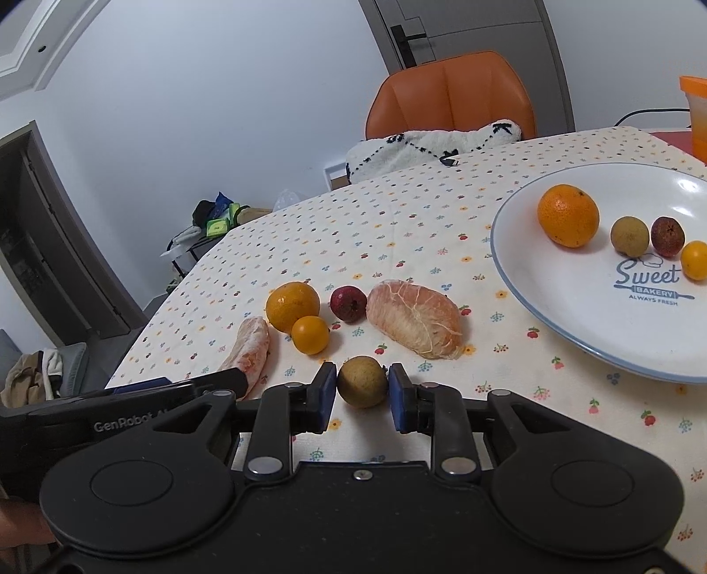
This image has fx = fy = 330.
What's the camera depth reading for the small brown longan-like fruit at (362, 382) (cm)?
That's 13.2 cm.
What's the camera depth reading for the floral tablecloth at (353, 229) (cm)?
That's 35.2 cm.
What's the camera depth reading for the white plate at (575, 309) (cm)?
That's 15.3 cm.
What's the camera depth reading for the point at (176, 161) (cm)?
That's 170.7 cm.
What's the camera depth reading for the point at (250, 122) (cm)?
That's 155.4 cm.
